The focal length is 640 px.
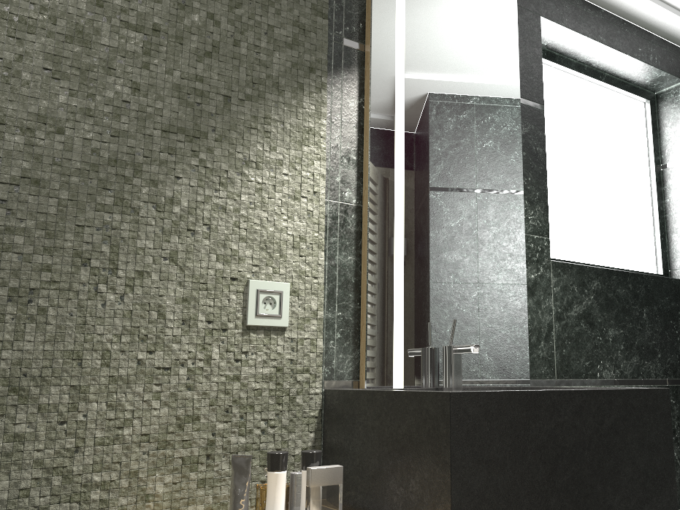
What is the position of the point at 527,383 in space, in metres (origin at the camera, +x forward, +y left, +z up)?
(2.23, -0.67, -0.46)

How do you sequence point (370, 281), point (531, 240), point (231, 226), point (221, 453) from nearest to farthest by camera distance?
1. point (221, 453)
2. point (231, 226)
3. point (370, 281)
4. point (531, 240)

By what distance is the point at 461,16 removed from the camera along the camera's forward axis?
236 centimetres

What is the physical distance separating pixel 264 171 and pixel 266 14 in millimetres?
504

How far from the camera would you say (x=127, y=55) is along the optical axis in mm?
1810

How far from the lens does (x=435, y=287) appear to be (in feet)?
6.91

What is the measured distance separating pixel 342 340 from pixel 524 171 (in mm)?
1050

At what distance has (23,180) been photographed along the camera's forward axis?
165 cm

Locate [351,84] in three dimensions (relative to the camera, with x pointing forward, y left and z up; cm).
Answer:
(213, -4, 57)

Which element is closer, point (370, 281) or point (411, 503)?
point (411, 503)

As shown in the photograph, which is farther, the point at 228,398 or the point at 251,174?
the point at 251,174

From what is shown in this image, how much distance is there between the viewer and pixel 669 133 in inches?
125

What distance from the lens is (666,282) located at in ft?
9.12

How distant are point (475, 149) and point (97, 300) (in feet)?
4.39

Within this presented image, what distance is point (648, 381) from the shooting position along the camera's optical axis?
261cm

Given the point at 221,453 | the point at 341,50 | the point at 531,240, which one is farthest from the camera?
the point at 531,240

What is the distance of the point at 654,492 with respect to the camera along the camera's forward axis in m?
1.63

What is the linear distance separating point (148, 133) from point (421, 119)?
2.93ft

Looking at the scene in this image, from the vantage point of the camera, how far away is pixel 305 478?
160cm

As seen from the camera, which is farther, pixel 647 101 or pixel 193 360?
pixel 647 101

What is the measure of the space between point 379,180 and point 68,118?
0.88m

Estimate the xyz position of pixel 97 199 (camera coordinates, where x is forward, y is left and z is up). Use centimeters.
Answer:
(171, 60, 14)

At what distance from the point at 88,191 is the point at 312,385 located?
0.79 meters
